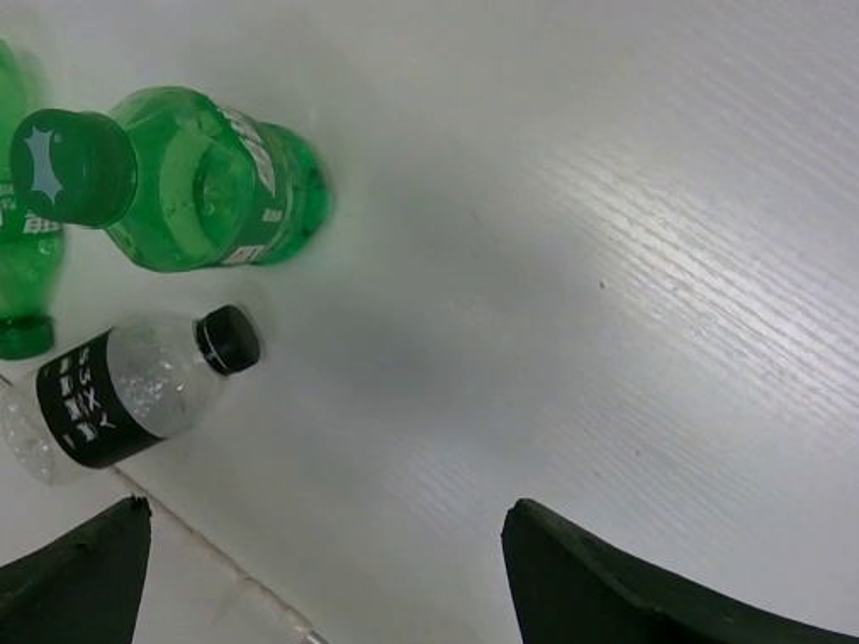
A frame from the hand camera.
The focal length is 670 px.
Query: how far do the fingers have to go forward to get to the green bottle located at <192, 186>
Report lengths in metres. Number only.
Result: 0.112
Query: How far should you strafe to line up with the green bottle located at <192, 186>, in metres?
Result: 0.042 to the left
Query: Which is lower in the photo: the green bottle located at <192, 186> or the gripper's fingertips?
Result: the gripper's fingertips
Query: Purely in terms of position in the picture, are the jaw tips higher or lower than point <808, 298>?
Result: lower
